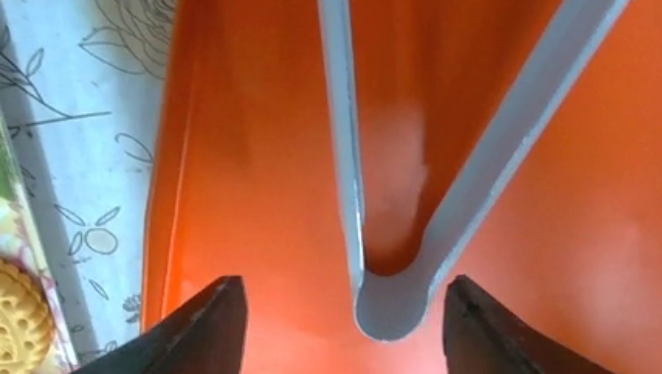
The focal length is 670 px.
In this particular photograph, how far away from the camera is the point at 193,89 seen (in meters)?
0.166

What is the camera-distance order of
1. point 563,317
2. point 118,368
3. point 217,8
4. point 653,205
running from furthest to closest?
point 563,317 > point 653,205 > point 217,8 > point 118,368

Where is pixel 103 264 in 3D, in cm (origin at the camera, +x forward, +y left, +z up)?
(19.6, 6.6, -2.3)

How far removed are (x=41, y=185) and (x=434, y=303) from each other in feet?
0.383

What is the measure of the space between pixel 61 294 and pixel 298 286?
0.072 meters

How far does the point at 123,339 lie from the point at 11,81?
0.088 meters

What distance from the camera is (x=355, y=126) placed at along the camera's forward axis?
0.165m

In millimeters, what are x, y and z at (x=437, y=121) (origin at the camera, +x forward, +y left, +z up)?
(168, -27, 16)

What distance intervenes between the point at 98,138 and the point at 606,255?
0.470ft

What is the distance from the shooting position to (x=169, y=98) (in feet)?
0.531

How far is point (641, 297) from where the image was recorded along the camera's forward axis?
0.197 meters

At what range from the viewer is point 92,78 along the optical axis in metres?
0.166

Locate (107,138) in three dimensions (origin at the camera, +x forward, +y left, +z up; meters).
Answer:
(0.175, 0.058, 0.012)

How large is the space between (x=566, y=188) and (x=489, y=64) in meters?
0.043

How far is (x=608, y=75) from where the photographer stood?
16.1 centimetres

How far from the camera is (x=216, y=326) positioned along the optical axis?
120 millimetres

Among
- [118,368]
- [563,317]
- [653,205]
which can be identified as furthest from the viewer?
[563,317]

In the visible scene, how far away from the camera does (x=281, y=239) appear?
0.190 metres

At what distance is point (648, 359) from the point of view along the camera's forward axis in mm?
211

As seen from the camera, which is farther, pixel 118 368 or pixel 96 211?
pixel 96 211

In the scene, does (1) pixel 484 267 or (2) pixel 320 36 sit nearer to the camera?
(2) pixel 320 36

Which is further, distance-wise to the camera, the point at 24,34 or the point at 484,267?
the point at 484,267

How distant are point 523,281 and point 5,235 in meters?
0.148
